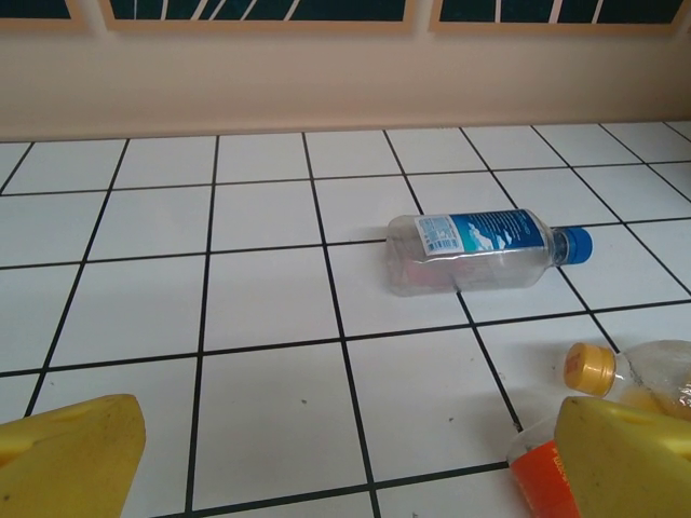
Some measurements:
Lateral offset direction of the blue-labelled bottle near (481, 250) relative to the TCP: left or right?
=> right
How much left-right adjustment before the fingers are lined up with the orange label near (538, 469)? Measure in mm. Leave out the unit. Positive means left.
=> -92
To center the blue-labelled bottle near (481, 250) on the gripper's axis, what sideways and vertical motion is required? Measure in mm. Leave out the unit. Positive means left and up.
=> [-97, -58]
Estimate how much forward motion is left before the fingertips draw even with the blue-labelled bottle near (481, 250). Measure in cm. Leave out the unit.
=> 21.1
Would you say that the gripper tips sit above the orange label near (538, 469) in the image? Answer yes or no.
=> yes
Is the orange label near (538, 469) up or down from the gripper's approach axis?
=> down
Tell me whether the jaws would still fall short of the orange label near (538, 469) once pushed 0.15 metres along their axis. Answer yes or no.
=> no
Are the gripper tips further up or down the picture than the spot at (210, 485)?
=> up
